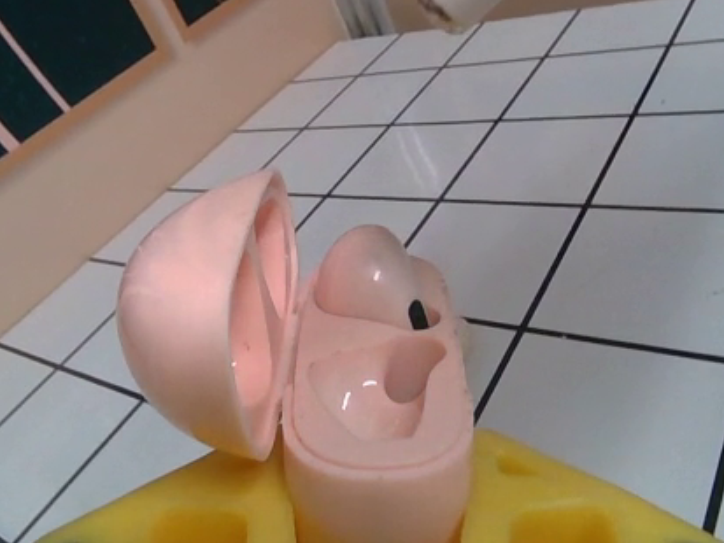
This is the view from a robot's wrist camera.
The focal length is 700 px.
Operator: Which object, pixel 346,270 or the charging case at 369,454, has more distance to the camera?
Robot: Pixel 346,270
Operator: In this image, which is closer: pixel 72,95 or pixel 377,496?
Robot: Pixel 377,496
Operator: Compute the depth difference, pixel 109,449 minus pixel 325,326. I need it in centimetres.
Robot: Approximately 30.5 cm
Operator: For this image, is the lid at 212,314 less than 3 cm away from the camera?
Robot: Nope
Operator: What's the camera depth reading for pixel 293,512? I need it in centimetres.
Robot: Approximately 7.3 cm
